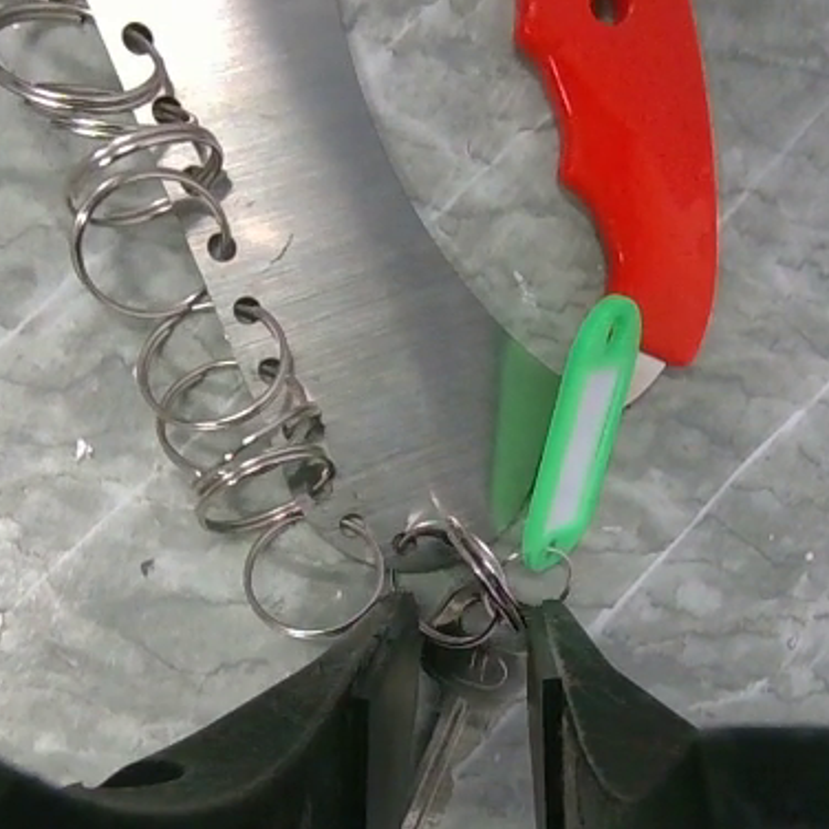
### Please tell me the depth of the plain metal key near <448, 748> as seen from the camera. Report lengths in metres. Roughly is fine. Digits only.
0.16

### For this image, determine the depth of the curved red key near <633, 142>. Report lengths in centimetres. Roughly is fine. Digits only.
14

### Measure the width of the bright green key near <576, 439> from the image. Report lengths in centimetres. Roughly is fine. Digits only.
1

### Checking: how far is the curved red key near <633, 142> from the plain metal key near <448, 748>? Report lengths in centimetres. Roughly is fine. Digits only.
11

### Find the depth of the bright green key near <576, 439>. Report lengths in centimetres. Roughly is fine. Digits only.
15

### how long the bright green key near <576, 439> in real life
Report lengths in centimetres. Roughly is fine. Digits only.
5

